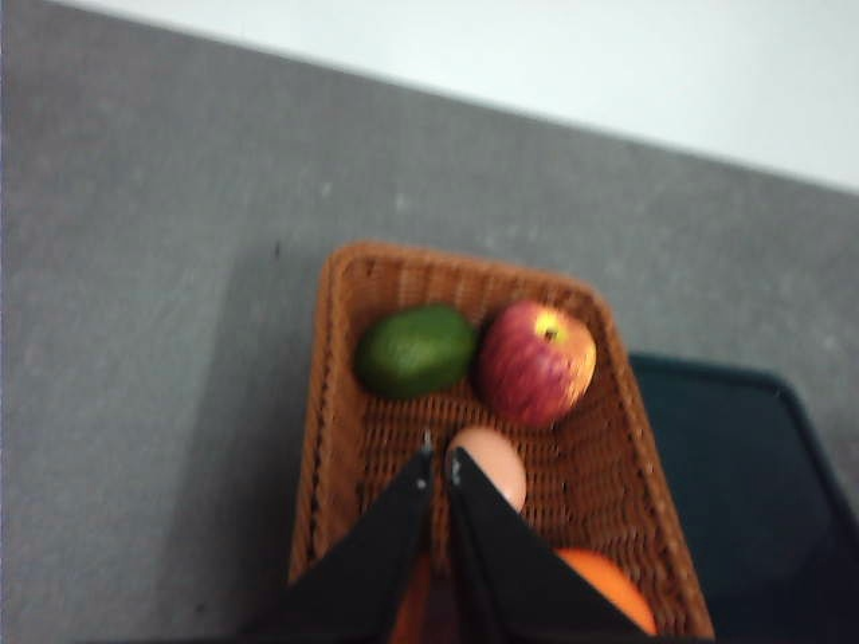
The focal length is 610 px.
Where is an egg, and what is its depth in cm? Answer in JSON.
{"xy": [493, 452], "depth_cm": 33.9}
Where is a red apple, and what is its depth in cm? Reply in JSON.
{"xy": [538, 352], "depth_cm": 35.3}
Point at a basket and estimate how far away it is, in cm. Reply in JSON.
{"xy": [597, 489], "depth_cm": 36.4}
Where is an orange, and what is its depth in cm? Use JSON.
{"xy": [597, 570], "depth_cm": 29.0}
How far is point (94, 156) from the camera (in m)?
0.464
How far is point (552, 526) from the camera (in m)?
0.362
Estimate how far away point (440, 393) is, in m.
0.400
